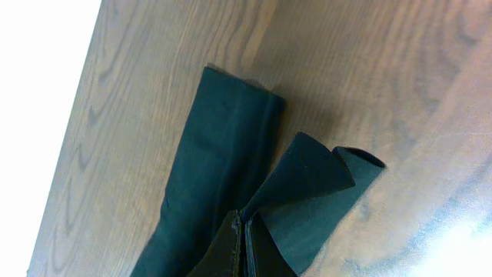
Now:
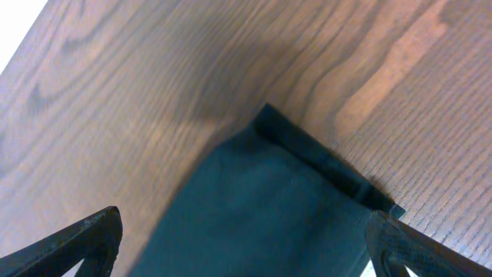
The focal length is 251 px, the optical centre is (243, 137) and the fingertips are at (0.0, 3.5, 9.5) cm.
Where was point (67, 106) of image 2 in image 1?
[108, 113]
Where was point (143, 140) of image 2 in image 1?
[149, 116]
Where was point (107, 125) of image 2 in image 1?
[130, 115]
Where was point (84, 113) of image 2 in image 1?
[117, 113]
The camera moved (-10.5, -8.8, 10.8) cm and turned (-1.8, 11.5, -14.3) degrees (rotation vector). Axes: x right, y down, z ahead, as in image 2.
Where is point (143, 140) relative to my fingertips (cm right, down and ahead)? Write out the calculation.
In image 1: (149, 116)
Lens distortion: small
Without the rotation = (149, 116) rotated by (1.8, -11.5, 14.3) degrees = (96, 74)
Shift in y = 74 - 140 = -66 px
Pixels from centre = 74 - 137 = -63 px
Depth = (focal length * move down - pixels from centre * move ahead) / shift = (251 * (-8.8) - (-63) * 10.8) / (-66) = (-2208.8 - (-680.4)) / (-66) = -1528.4 / (-66) = 23.2 cm
Right of the camera = (x - centre x) * depth / focal length = (143 - 243) * 23.2 / 251 = -9.2 cm
Down from the camera = (y - centre y) * depth / focal length = (140 - 137) * 23.2 / 251 = 0.3 cm
Offset = (right, down, depth) - fingertips = (-9.2, 0.3, 23.2) - (0.0, 3.5, 9.5) = (-9.2, -3.2, 13.7) cm
Is that point where the fingertips would close? no
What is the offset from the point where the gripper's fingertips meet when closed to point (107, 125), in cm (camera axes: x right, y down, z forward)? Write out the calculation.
In image 1: (130, 115)
Lens distortion: small
Without the rotation = (130, 115) rotated by (1.8, -11.5, 14.3) degrees = (74, 66)
Shift in y = 66 - 125 = -59 px
Pixels from centre = 66 - 137 = -71 px
Depth = (focal length * move down - pixels from centre * move ahead) / shift = (251 * (-8.8) - (-71) * 10.8) / (-59) = (-2208.8 - (-766.8)) / (-59) = -1442 / (-59) = 24.4 cm
Right of the camera ≈ -13.4 cm
Down from the camera ≈ -1.2 cm
Offset = (right, down, depth) - fingertips = (-13.4, -1.2, 24.4) - (0.0, 3.5, 9.5) = (-13.4, -4.7, 14.9) cm
Is that point where the fingertips would close? no
